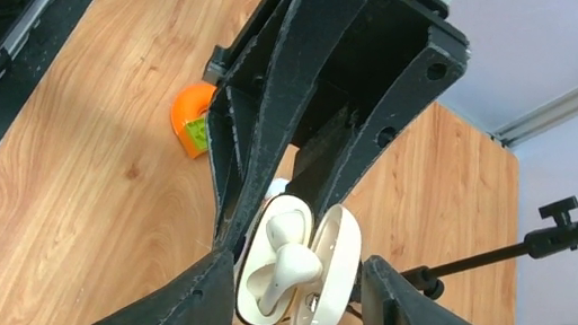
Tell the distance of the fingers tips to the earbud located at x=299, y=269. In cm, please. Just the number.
2
